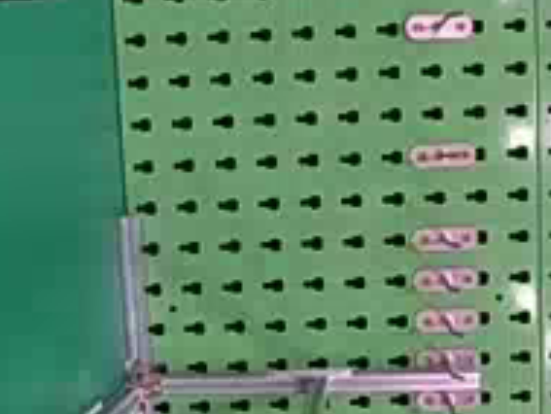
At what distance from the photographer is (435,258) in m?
0.74

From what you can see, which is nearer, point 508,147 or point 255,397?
point 508,147

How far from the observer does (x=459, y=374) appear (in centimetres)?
72.1

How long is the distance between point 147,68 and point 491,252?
0.46 m

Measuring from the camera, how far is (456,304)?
738 mm

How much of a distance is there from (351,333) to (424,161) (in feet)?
0.74

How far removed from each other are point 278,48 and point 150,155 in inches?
7.87

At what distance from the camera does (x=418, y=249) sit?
740 mm

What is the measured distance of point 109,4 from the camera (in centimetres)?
76.5

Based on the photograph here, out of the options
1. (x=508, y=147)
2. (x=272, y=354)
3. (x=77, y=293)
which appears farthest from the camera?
(x=272, y=354)

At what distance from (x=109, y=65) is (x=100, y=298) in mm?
267

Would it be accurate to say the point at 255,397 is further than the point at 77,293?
Yes

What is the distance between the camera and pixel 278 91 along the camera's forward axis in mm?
754

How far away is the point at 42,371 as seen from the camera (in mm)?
598

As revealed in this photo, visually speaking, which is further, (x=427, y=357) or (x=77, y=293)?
(x=427, y=357)

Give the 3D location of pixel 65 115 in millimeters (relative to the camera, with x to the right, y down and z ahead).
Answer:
(-204, -90, 661)

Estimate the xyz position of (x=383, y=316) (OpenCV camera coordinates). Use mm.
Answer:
(132, 133, 752)

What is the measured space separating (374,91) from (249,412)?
0.42 meters

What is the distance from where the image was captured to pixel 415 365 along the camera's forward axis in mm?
749

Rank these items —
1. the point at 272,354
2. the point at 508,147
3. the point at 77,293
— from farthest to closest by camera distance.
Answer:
the point at 272,354
the point at 508,147
the point at 77,293

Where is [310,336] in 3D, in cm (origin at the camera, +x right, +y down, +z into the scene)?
(4.5, 15.9, 76.8)

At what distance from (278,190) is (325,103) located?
118 mm

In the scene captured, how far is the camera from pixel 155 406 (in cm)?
80.7
